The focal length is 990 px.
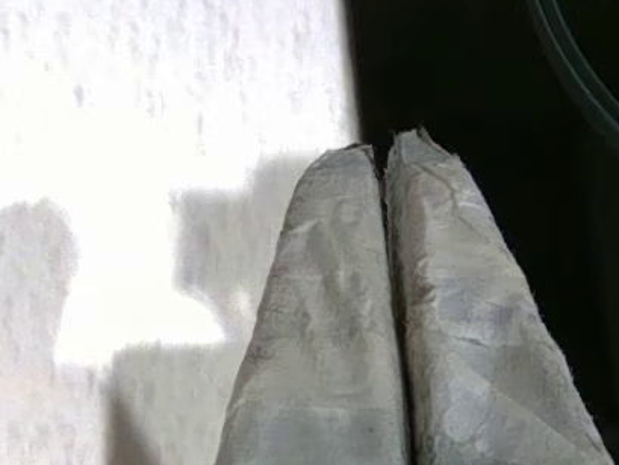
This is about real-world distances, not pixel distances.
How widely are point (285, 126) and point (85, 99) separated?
62mm

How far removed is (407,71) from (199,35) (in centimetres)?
6.9

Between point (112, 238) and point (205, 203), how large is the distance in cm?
2.9

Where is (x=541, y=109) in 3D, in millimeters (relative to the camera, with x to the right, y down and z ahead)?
(76, -41, 327)

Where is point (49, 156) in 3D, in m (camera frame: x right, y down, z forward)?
(-0.077, -0.022, 0.292)

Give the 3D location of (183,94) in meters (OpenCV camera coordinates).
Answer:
(-0.039, -0.043, 0.306)

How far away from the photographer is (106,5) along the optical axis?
0.310 meters

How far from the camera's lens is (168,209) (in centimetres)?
29.4

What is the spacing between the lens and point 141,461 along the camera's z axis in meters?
0.271

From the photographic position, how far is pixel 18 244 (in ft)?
0.925

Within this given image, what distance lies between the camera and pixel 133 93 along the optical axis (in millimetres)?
303

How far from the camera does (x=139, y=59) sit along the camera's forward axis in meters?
0.306

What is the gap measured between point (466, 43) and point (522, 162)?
45 mm

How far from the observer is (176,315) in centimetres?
28.5

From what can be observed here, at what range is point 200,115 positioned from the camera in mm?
305

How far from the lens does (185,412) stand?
27.7 cm
